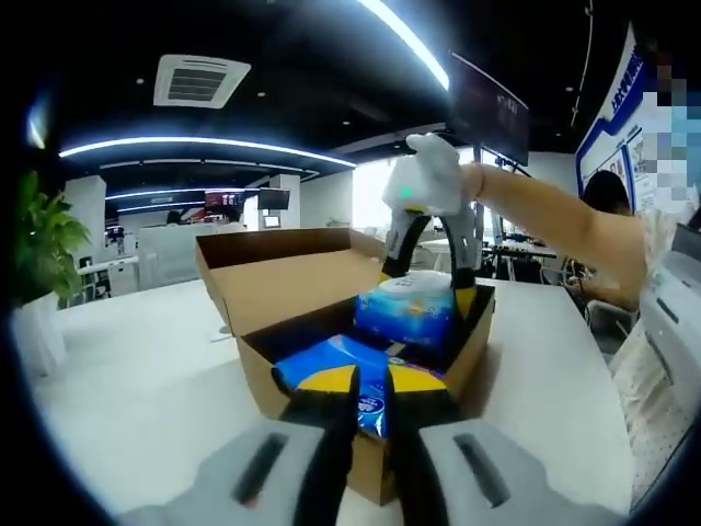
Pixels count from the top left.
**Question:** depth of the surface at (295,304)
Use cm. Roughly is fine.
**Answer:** Looks like 24 centimetres.

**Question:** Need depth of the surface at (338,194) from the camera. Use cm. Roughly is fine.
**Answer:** The surface at (338,194) sits about 544 centimetres away.

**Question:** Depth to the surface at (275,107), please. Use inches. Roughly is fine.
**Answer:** It's 97 inches away.

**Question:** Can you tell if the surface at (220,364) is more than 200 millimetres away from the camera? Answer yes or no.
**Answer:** Yes.

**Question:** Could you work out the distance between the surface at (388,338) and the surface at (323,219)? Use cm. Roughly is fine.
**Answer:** About 572 centimetres, straight-line.

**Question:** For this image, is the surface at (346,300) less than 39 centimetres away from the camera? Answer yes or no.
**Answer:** Yes.

